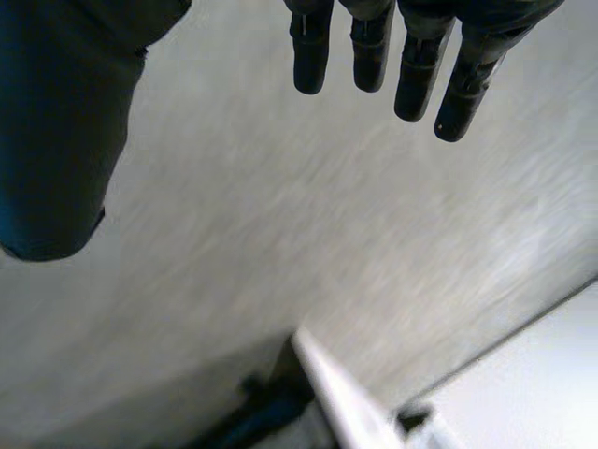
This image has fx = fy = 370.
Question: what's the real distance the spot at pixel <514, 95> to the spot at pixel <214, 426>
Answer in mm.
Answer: 1406

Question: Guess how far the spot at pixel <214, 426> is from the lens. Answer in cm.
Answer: 130.9

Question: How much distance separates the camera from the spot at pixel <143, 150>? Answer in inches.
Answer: 26.6

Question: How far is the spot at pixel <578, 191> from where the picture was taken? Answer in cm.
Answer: 130.1

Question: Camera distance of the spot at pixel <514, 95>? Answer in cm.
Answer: 93.8

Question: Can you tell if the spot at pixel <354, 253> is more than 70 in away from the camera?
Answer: no

